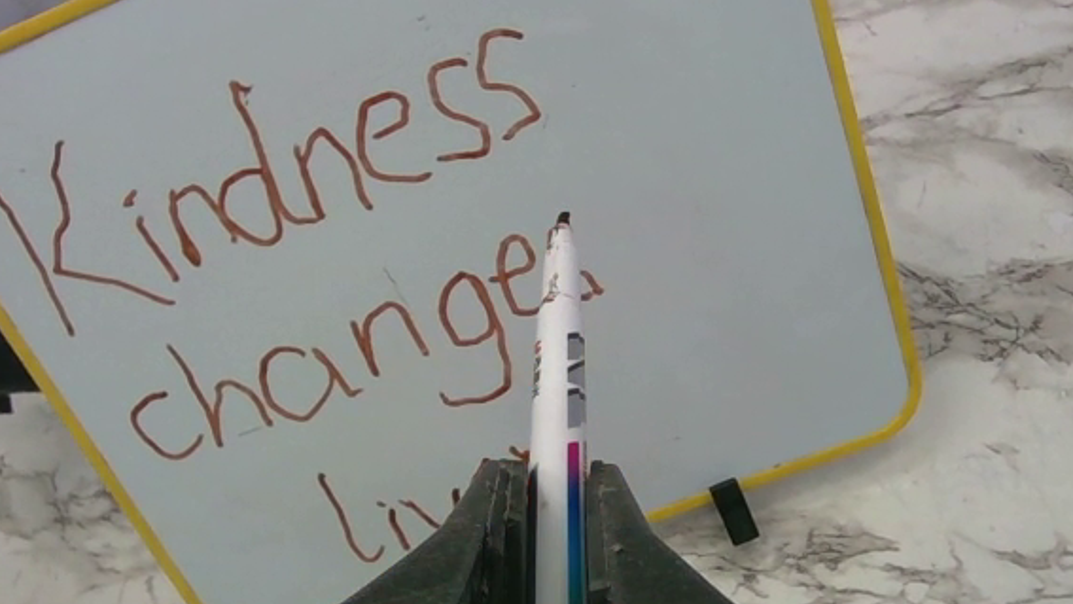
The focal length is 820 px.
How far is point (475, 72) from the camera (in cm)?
30.2
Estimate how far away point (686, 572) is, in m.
0.095
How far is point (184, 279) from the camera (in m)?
0.326
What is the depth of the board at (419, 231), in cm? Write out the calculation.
True span ≈ 34.7 cm
Edges: (19, 352), (849, 102)
Apparent span = √((849 - 19)² + (352 - 102)²) = 867 px
Distance = focal length · true span / apparent span = 820 · 34.7 / 867 = 32.8 cm
